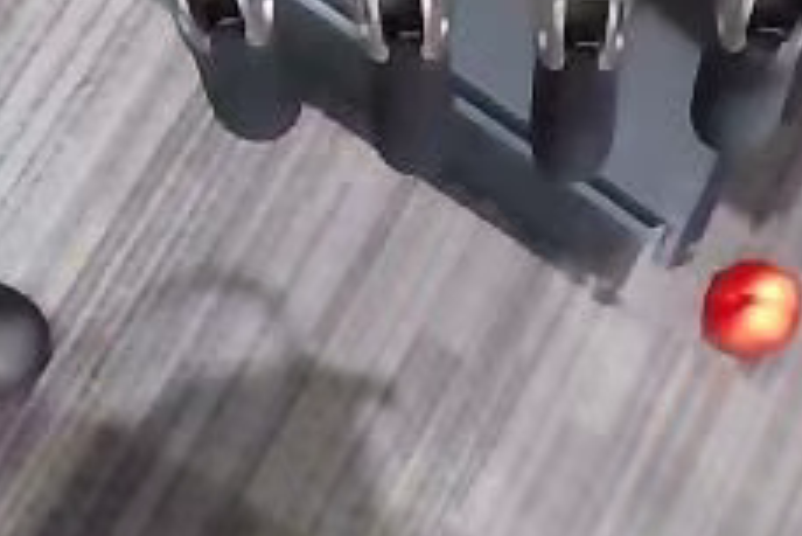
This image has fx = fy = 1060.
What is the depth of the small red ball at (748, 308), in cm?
67.1
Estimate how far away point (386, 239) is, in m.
0.633
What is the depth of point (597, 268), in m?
0.682
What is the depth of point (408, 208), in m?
0.639
